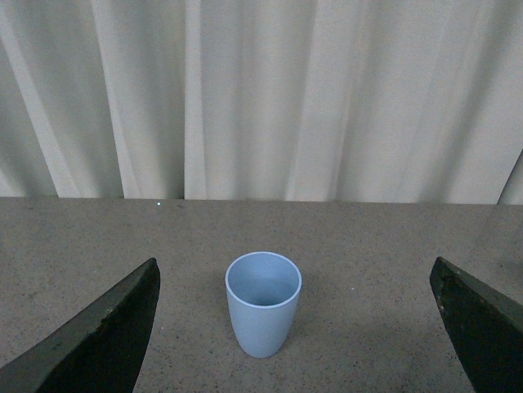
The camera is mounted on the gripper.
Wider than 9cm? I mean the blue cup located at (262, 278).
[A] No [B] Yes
A
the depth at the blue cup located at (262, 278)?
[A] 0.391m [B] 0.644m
A
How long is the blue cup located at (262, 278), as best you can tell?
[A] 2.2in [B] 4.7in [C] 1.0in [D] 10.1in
B
